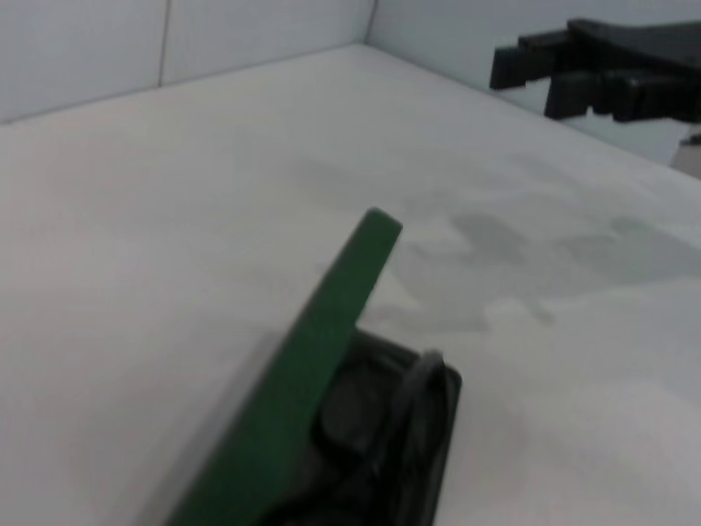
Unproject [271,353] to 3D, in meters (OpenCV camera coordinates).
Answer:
(-0.033, 0.040, 0.308)

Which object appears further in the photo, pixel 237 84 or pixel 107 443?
pixel 237 84

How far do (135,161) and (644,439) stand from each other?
0.33m

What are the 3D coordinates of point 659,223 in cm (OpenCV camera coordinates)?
(27.4, -3.7, 58.3)

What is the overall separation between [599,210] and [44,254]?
439mm

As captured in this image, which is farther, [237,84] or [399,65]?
[399,65]

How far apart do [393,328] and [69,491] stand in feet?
0.58

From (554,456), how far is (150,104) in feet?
1.20

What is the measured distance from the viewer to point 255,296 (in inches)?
13.42

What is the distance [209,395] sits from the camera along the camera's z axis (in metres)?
0.28

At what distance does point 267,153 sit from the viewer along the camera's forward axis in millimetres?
484

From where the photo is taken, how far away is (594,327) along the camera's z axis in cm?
40.6

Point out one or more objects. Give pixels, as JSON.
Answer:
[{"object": "lid", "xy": [318, 362]}, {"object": "glasses", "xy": [383, 427]}]

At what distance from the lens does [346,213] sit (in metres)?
0.44

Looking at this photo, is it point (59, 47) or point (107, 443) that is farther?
point (59, 47)

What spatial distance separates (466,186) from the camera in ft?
1.76

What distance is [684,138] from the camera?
27.78 inches

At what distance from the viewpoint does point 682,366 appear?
0.40 meters
